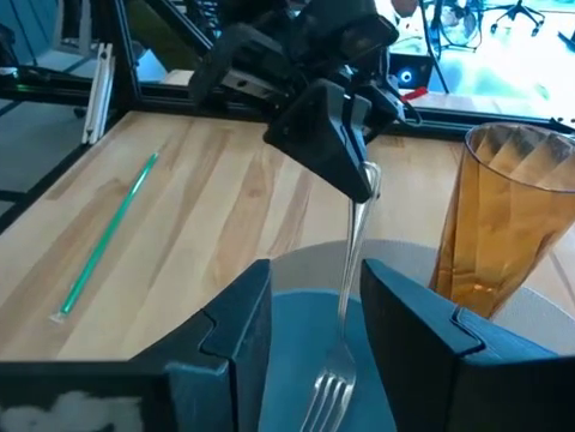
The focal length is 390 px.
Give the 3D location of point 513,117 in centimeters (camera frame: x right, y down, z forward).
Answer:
(37.1, -16.2, 63.5)

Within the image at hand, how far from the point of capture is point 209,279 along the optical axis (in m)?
0.378

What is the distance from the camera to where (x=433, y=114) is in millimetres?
627

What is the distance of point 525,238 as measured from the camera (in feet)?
0.865

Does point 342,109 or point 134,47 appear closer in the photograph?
point 342,109

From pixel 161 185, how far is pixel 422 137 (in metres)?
0.392

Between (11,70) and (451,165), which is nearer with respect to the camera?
(451,165)

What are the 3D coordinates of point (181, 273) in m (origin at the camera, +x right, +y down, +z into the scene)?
(-0.104, 0.056, 0.382)

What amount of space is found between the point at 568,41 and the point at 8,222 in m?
4.605

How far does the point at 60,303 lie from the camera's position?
0.350m

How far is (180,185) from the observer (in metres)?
0.492

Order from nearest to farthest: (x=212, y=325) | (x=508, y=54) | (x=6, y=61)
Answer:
(x=212, y=325)
(x=6, y=61)
(x=508, y=54)

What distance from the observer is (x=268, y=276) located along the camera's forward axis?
9.4 cm

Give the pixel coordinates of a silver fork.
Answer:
(352, 259)

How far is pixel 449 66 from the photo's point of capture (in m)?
3.285

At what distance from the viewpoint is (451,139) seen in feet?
1.957

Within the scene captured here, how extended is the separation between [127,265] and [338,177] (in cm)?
24.4

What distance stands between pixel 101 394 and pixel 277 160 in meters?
0.518
